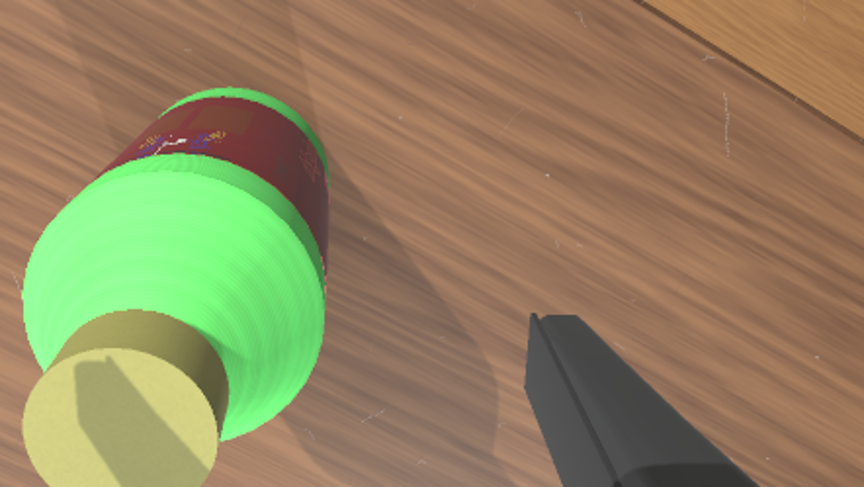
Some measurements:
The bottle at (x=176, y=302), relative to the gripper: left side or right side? left
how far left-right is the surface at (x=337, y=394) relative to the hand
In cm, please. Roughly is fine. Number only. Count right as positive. 1
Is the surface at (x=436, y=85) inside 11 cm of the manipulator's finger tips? no
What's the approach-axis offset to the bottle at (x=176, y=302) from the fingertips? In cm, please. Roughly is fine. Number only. 3
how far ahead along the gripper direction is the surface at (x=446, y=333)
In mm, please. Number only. 145
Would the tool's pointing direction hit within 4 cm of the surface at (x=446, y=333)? no
